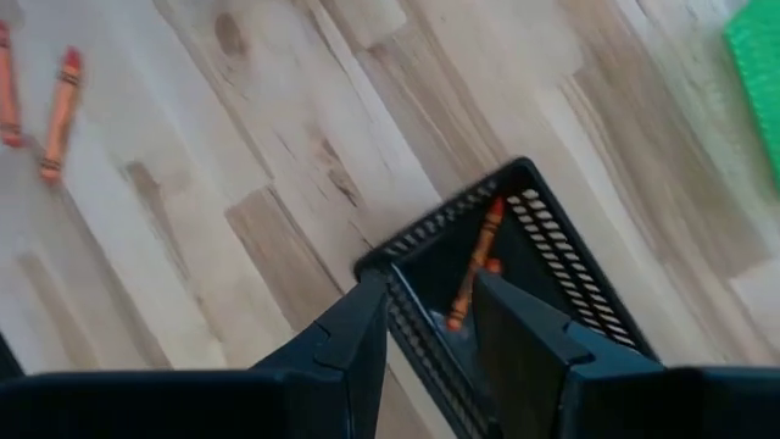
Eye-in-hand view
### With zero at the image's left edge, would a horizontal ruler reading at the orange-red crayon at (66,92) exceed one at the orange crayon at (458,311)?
No

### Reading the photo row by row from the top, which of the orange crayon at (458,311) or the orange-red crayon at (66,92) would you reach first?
The orange-red crayon

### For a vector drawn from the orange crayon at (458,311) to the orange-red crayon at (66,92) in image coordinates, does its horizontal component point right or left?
Left

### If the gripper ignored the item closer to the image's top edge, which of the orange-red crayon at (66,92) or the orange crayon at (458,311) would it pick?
The orange crayon

